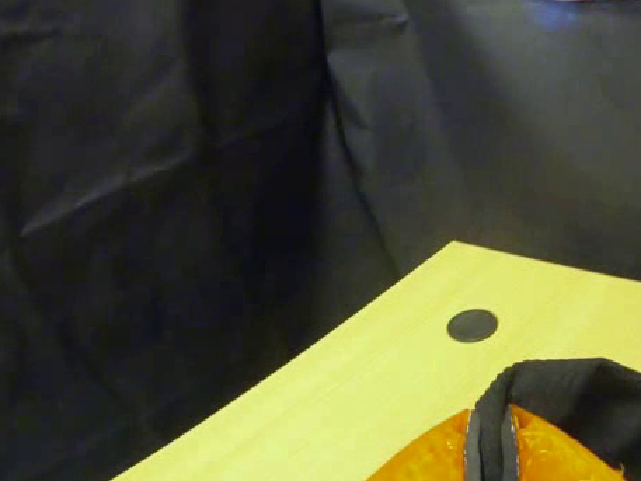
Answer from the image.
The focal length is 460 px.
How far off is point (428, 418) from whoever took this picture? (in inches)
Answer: 13.3
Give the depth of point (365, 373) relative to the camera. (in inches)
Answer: 16.4
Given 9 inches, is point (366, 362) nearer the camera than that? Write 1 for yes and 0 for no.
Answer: 0
